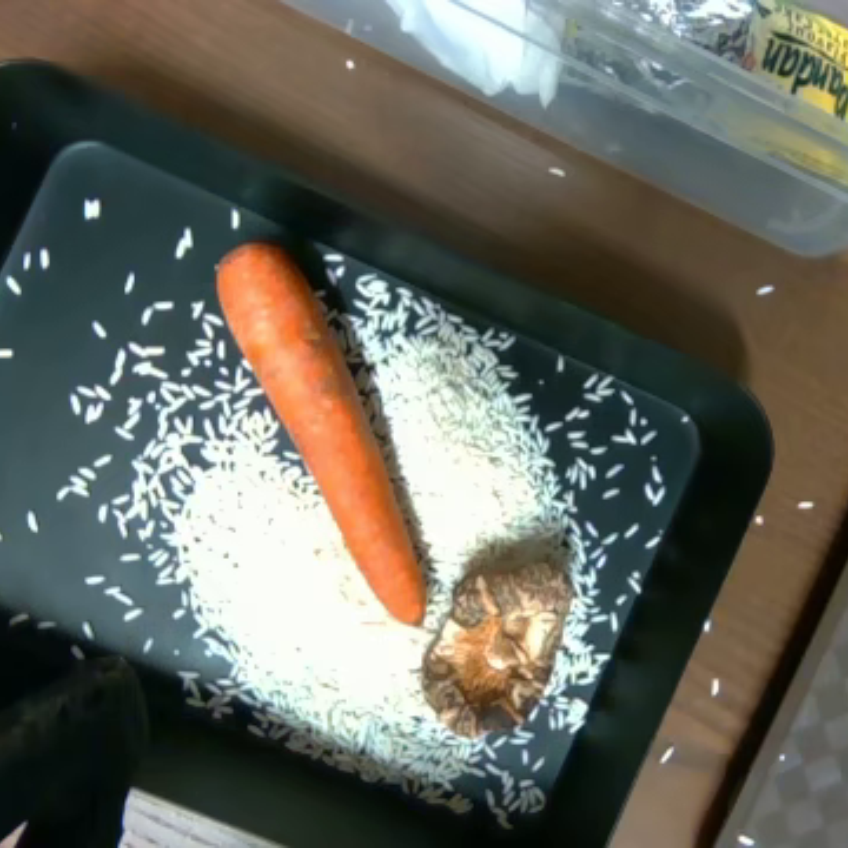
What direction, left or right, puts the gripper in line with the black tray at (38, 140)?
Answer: left
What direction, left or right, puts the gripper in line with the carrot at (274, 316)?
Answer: left
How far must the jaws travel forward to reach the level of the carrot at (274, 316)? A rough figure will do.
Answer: 158 millimeters
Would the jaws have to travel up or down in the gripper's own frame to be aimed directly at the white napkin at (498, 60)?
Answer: up
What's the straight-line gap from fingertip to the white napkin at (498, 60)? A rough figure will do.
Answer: 212 millimeters
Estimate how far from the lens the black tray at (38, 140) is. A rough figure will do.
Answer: 250 millimeters
